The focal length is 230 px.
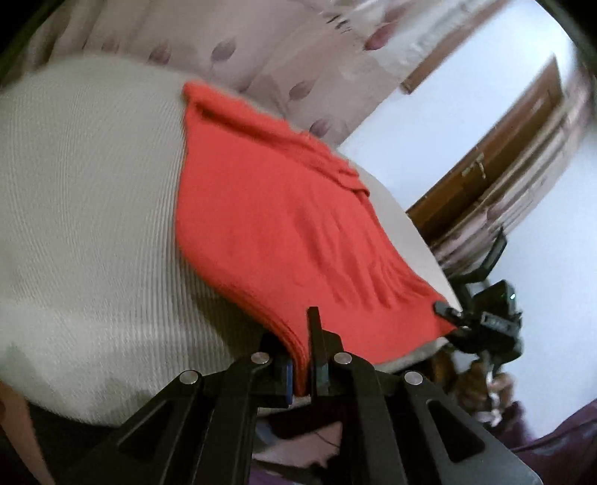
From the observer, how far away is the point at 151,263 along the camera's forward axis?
0.119 metres

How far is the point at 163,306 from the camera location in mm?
110

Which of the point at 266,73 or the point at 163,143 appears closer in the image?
the point at 163,143

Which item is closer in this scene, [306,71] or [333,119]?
[306,71]

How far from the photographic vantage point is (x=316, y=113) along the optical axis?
61.3 centimetres

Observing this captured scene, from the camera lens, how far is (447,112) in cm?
65.7

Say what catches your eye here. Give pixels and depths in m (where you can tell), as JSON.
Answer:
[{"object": "brown wooden door", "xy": [496, 168]}, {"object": "pale woven cushion", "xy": [82, 187]}, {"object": "red knitted garment", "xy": [269, 224], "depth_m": 0.213}]

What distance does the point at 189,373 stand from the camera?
68 millimetres

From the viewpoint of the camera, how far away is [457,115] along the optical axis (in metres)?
0.669

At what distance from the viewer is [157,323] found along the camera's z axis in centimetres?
10.1

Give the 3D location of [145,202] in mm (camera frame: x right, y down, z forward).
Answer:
(-113, -36, 139)

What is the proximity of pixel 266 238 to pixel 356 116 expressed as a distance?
65.6 centimetres

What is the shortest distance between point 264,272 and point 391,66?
2.446 feet

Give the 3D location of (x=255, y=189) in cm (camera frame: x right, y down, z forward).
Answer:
(-4.6, -6.6, 23.5)

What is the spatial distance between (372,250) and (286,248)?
164 mm

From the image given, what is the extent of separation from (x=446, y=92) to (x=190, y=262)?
1.006 meters

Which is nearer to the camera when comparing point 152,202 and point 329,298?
point 152,202

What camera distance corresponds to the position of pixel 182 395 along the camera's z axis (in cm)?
5.6
